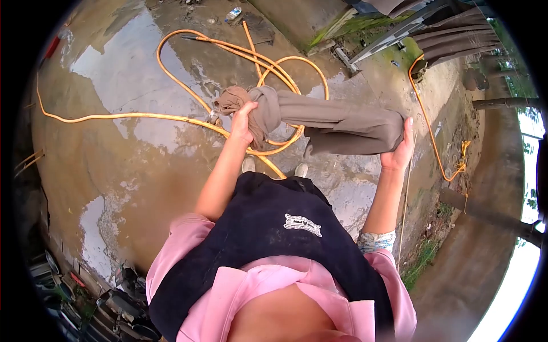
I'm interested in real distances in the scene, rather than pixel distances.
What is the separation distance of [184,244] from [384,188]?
1.282 feet

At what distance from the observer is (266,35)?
1118mm

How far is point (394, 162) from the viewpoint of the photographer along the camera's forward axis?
308 mm

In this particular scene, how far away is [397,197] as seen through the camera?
1.060 ft

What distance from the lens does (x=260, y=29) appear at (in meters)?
1.091

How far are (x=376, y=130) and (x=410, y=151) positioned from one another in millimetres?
84

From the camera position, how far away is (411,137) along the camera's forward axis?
27.2cm

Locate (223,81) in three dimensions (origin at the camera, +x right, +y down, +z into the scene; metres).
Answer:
(-0.450, -0.746, 1.137)

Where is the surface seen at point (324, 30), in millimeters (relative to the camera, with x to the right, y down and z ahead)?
(289, -1014, 848)

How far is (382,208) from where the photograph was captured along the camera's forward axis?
13.39 inches

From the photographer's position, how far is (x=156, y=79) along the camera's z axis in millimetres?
1004

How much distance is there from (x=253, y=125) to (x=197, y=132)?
3.179ft

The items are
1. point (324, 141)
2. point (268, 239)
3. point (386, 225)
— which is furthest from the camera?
point (324, 141)

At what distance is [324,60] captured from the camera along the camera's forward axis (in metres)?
1.281

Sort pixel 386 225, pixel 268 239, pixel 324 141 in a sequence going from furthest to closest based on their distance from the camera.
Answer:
pixel 324 141 > pixel 386 225 > pixel 268 239

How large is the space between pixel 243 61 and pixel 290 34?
1.524 ft

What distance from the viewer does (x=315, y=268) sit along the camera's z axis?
18.8 centimetres

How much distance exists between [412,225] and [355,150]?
2.400 m

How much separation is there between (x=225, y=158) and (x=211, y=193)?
0.087 meters

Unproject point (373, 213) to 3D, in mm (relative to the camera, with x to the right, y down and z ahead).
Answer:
(211, 81, 363)

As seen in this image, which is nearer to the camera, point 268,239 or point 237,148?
point 268,239
